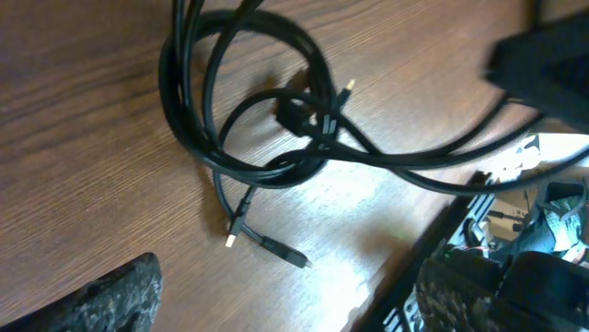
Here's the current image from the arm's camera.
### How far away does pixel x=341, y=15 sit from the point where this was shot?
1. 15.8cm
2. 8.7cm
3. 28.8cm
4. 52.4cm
3. 28.8cm

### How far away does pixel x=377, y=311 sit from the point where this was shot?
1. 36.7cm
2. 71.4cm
1. 36.7cm

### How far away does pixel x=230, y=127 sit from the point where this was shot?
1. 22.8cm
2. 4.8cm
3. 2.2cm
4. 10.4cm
1. 22.8cm

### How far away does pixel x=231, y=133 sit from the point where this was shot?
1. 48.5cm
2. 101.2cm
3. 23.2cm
3. 23.2cm

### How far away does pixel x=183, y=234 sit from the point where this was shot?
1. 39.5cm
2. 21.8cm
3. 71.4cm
2. 21.8cm

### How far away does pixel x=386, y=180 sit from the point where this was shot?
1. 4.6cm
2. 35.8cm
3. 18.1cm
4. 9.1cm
2. 35.8cm

